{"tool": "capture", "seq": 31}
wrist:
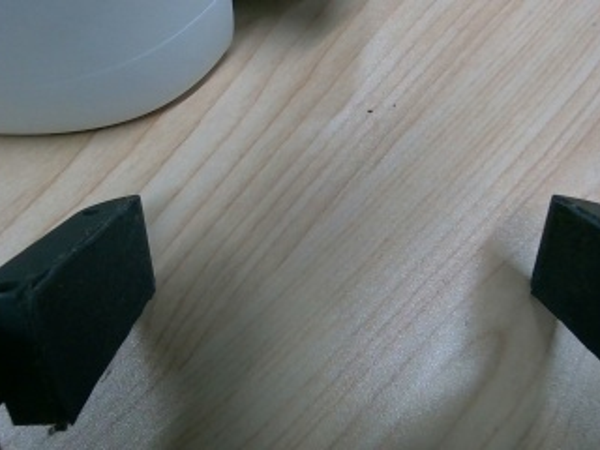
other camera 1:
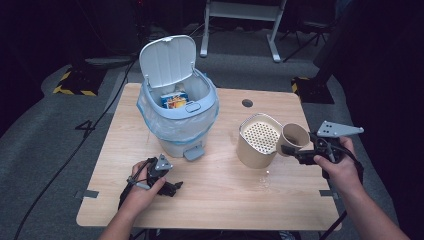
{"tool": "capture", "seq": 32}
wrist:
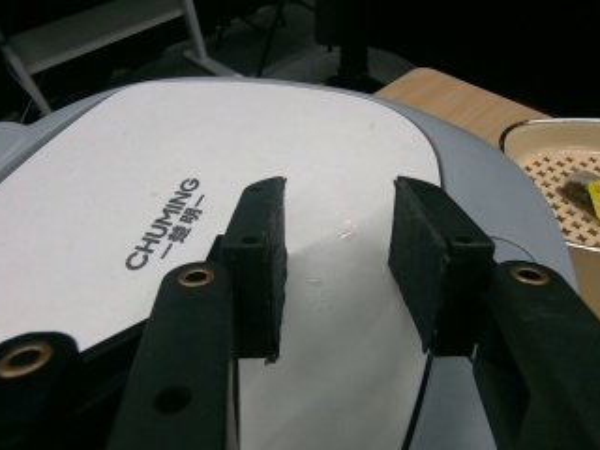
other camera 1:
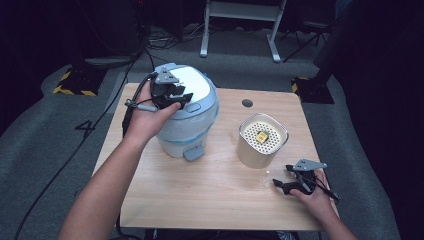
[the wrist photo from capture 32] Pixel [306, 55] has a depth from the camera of 195.6 centimetres.
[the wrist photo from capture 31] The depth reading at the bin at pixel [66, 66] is 9.1 centimetres.
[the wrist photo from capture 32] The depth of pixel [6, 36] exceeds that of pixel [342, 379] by 143.7 centimetres.
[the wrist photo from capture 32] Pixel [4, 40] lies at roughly 149.3 centimetres from the camera.
